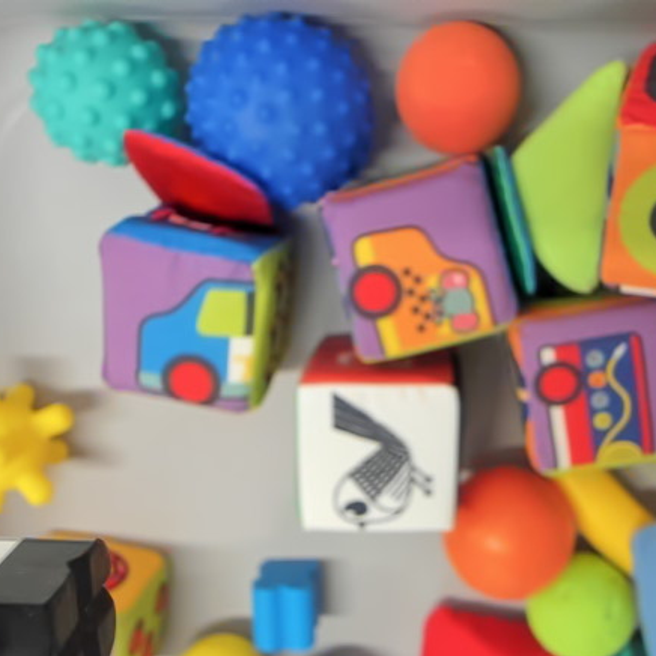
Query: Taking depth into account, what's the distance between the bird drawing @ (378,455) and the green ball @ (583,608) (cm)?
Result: 15 centimetres
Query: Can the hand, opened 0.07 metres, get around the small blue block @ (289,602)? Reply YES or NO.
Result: YES
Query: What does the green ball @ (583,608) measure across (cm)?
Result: 6 centimetres
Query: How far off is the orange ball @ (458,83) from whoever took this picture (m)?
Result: 0.35 metres
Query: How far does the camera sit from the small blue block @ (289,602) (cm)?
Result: 44 centimetres
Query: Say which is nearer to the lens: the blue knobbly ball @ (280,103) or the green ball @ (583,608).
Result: The blue knobbly ball
